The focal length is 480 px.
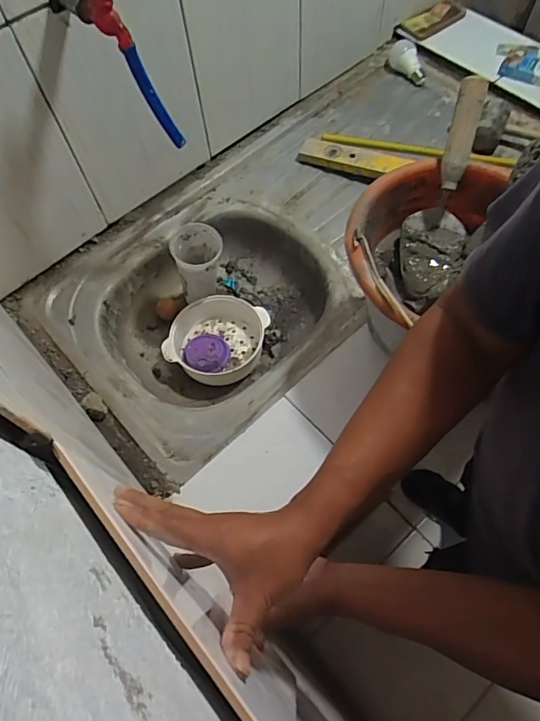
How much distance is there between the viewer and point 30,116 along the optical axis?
2.287 feet

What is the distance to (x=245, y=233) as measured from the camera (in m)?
0.973

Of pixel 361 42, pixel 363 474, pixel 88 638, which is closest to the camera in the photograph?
pixel 88 638

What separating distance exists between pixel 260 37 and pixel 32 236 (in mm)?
663

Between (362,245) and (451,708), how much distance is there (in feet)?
3.783

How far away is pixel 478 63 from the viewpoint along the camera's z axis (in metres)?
1.086

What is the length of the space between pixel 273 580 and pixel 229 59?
42.74 inches

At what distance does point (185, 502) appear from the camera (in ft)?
2.159

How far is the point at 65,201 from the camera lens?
2.686ft

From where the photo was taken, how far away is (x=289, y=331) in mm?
944

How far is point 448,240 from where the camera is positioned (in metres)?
0.693

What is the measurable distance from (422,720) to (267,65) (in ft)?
5.178

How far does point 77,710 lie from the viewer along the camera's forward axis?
156mm

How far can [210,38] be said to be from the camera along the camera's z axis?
974 millimetres

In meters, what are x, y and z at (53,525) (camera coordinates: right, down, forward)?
(-0.120, 0.091, 0.267)

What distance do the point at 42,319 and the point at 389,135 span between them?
79.2cm

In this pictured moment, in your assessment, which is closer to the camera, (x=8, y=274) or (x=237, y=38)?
(x=8, y=274)

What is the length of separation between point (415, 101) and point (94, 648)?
1184 mm

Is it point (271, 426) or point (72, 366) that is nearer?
point (271, 426)

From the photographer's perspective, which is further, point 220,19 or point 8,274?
point 220,19

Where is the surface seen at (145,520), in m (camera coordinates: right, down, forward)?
(-0.089, 0.115, 0.346)

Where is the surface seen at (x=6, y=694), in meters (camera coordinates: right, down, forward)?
(-0.071, 0.090, 0.130)

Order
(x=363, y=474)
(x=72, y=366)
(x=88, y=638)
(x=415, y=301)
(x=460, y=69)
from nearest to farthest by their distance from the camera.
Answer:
(x=88, y=638) → (x=363, y=474) → (x=415, y=301) → (x=72, y=366) → (x=460, y=69)
